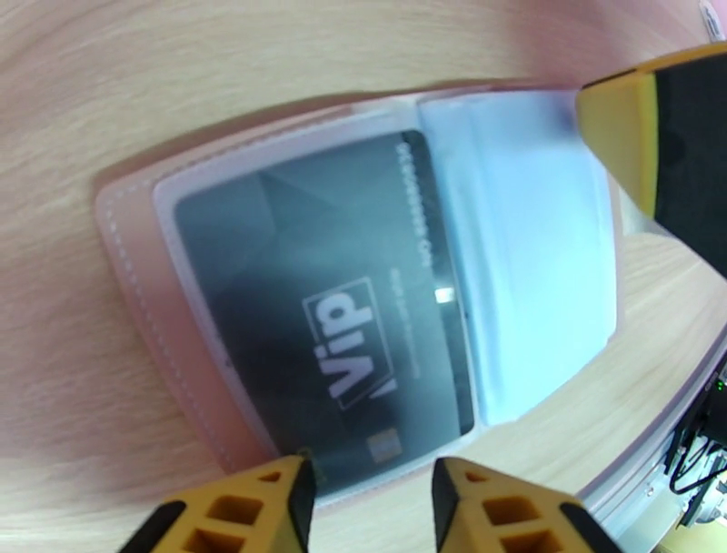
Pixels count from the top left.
Distance (the black credit card at pixel (336, 309), point (397, 247)) (cm): 1.9
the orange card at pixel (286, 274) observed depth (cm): Not in frame.
